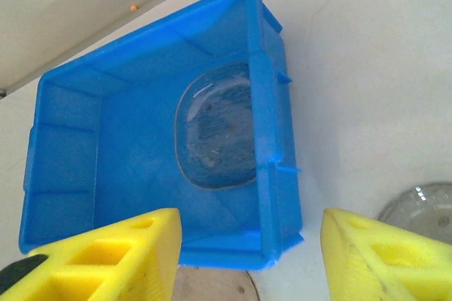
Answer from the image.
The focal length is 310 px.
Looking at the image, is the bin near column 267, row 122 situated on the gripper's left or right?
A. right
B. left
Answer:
A
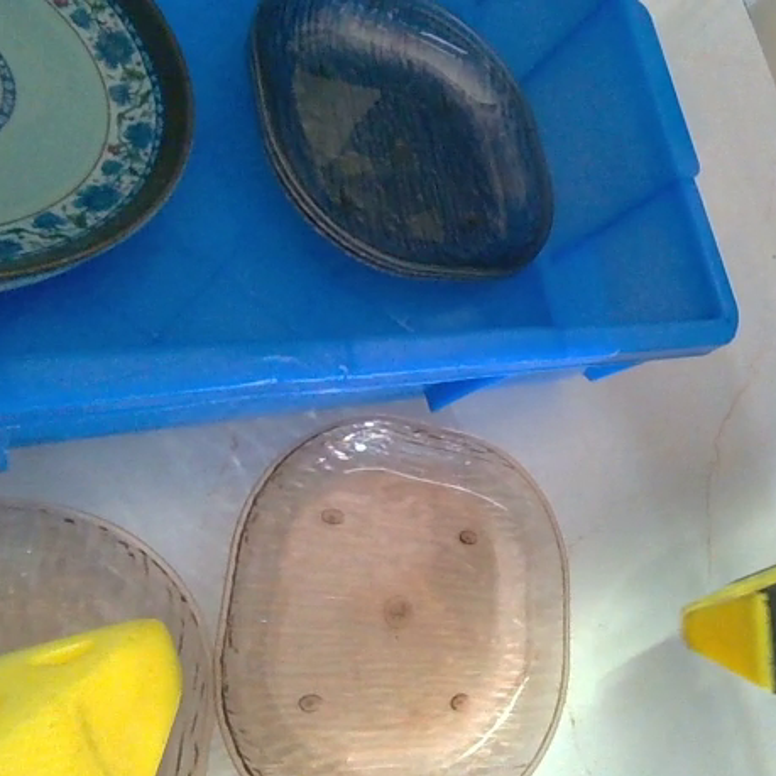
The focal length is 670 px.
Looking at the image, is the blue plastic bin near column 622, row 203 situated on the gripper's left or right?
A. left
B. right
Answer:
B
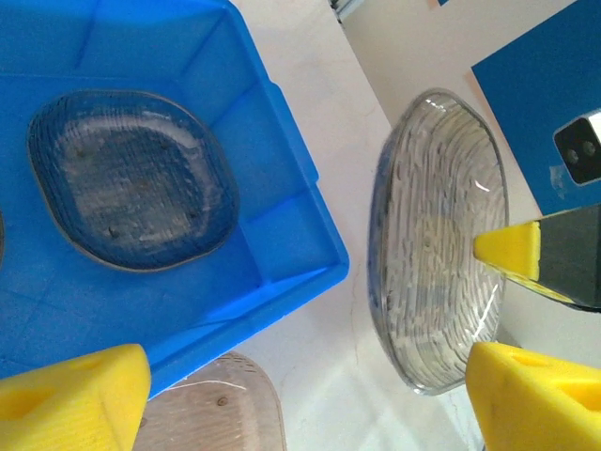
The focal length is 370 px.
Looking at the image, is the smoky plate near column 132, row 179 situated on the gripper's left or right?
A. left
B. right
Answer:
A
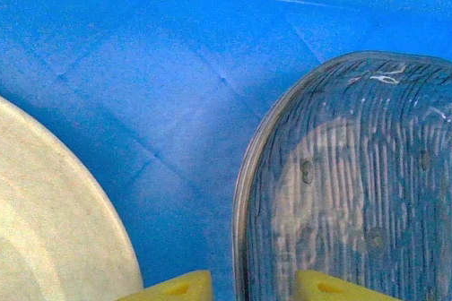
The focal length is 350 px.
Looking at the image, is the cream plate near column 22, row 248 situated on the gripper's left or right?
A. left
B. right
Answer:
A
